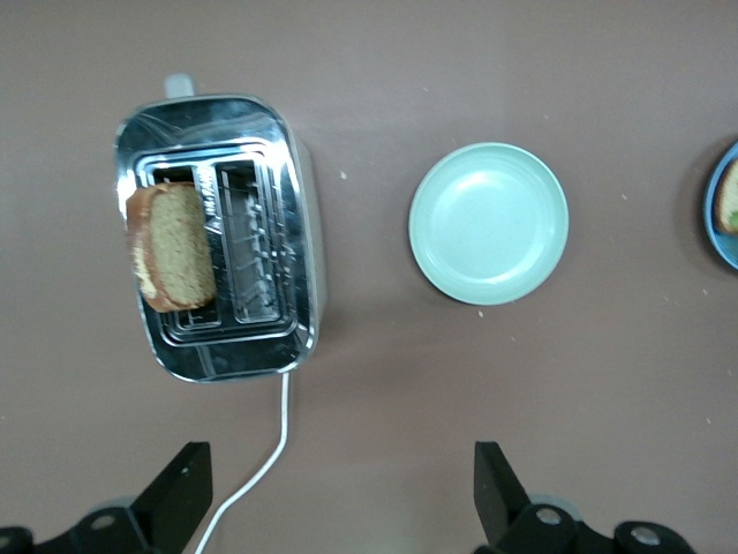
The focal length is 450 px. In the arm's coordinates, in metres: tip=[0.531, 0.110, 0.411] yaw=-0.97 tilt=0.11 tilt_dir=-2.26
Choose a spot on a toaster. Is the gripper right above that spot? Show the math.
Toaster: at (294, 231)
Going straight down, the gripper lands at: (354, 266)
Gap right in the image ≈ -0.047 m
Gap up in the image ≈ 0.062 m
Image right, in the arm's axes = (cos(yaw), sin(yaw)) = (cos(-0.97), sin(-0.97)) = (0.565, -0.825)
Image up, in the arm's axes = (-sin(yaw), cos(yaw)) = (0.825, 0.565)
Move = gap right × image right + gap up × image up = -0.047 × (0.565, -0.825) + 0.062 × (0.825, 0.565) = (0.025, 0.074) m
New position = tip + move = (0.531, 0.110) + (0.025, 0.074) = (0.556, 0.184) m
Distance to move = √(0.025² + 0.074²) = 0.078 m
Lined up (within 0.02 m)? 0.078 ≥ 0.02, so no
